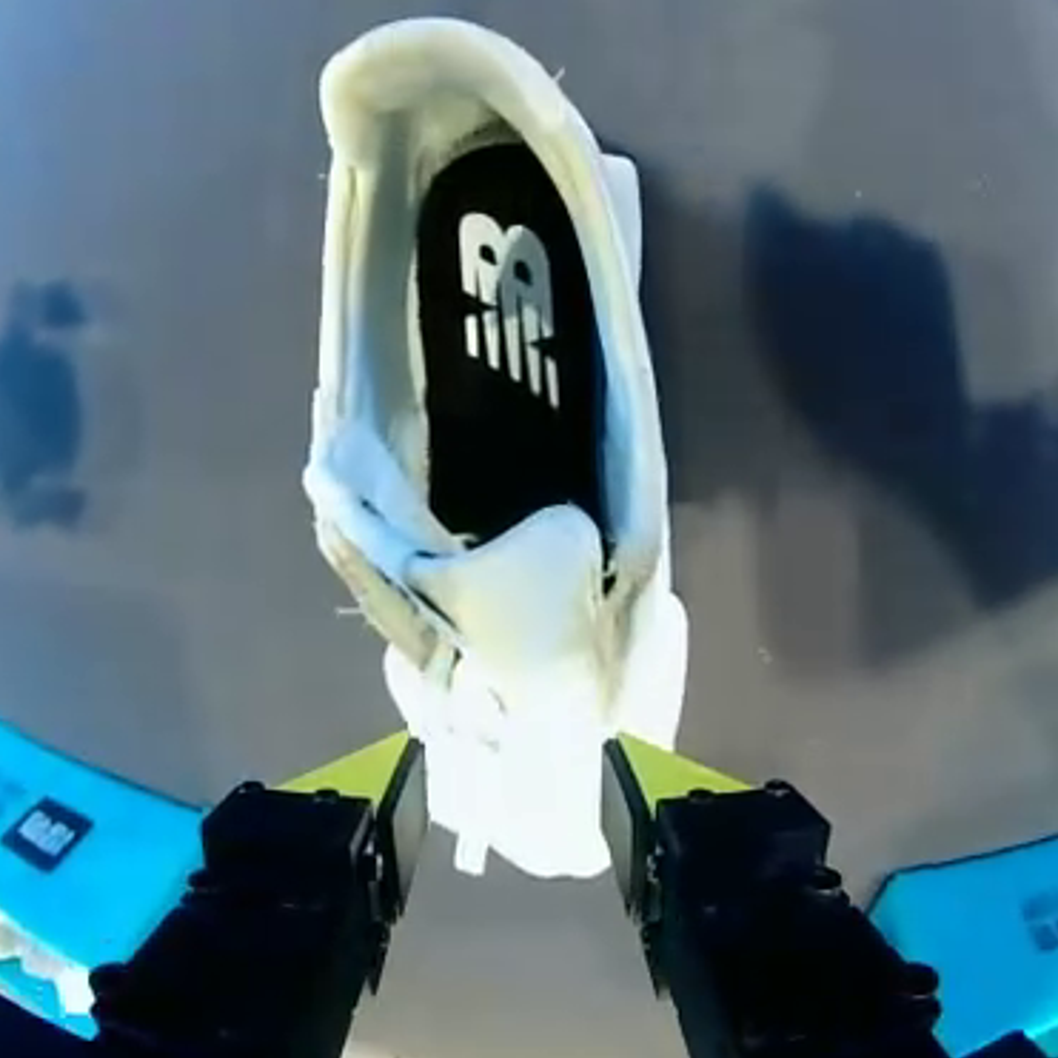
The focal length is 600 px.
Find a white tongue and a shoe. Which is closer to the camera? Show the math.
White tongue: pixel (517, 594), depth ≈ 14.0 cm
Shoe: pixel (486, 463), depth ≈ 19.1 cm
Depths: 14.0 < 19.1
Closer to the camera: white tongue
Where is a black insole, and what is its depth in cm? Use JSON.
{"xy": [500, 266], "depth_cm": 16.9}
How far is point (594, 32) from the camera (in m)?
0.179
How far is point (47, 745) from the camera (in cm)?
32.5
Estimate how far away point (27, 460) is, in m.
0.262
